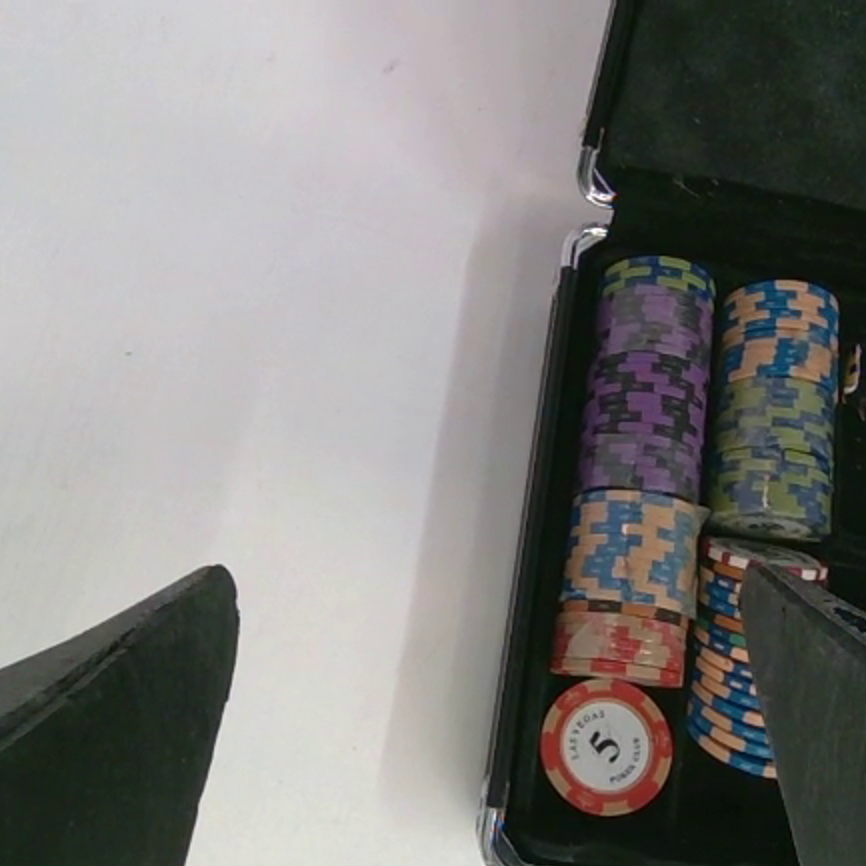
**Question:** Figure out whether the chip at <609, 751> lies left or right of the hand. Return JSON.
**Answer:** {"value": "right"}

**Question:** From the fingertips, how far forward (along the gripper axis) is the chip at <609, 751>? Answer in inches. Return JSON.
**Answer:** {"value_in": 0.8}

